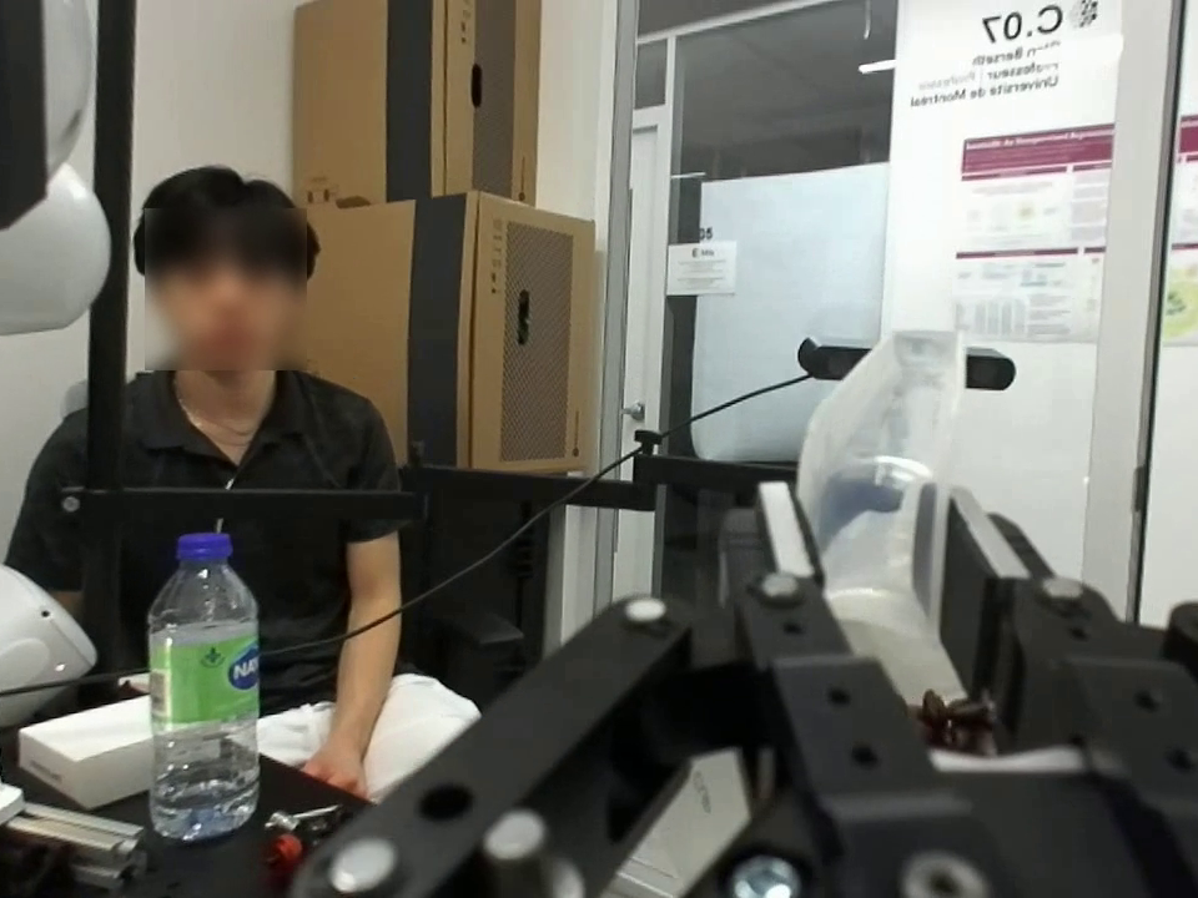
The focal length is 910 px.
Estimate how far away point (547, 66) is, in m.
3.035
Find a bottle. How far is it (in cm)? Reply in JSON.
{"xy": [201, 615], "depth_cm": 64.3}
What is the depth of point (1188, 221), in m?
2.237
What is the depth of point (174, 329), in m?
1.508
